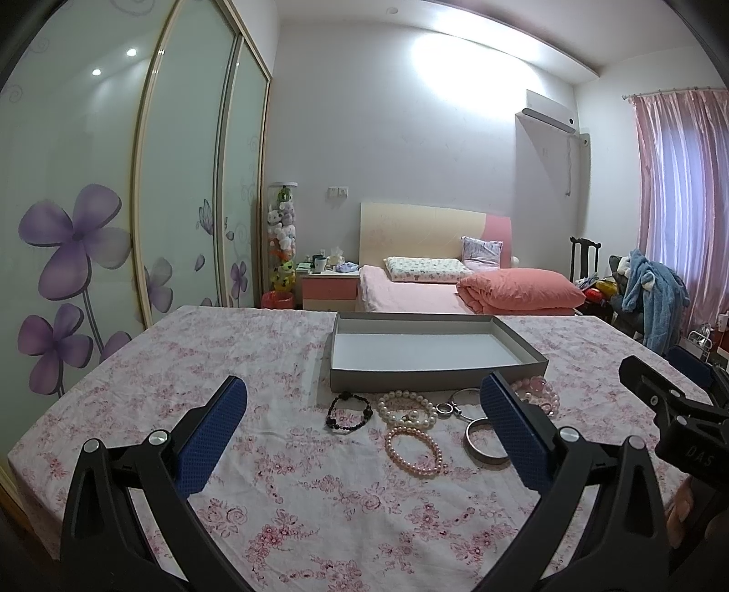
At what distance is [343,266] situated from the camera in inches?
90.78

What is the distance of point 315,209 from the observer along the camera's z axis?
7.786ft

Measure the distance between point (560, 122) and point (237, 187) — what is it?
3.299m

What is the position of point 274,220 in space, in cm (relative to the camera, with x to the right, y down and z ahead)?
(-73.2, -61.8, 216.0)

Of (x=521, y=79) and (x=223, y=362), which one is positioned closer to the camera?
(x=223, y=362)

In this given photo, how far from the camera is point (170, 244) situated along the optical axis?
1.032 m

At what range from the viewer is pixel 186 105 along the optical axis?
903mm

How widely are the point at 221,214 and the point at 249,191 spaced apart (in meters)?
0.636

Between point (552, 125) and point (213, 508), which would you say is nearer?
point (213, 508)

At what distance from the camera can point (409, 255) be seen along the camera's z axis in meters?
2.462

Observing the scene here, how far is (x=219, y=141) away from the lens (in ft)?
4.399

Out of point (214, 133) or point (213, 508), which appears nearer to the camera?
point (213, 508)

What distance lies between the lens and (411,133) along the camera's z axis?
224.0 cm

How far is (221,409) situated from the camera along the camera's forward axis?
0.086 m

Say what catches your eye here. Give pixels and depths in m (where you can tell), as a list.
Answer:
- black bead bracelet (346, 412)
- white pearl bracelet (407, 406)
- pink pearl bracelet (413, 451)
- sliding wardrobe (137, 205): 0.691 m
- floral cloth (319, 501): 0.189 m
- grey shallow box (433, 377): 0.346 m

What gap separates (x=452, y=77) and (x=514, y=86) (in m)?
0.768

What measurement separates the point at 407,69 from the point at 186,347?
2.888 m

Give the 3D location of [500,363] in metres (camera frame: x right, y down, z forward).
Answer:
(0.228, 0.113, 0.420)
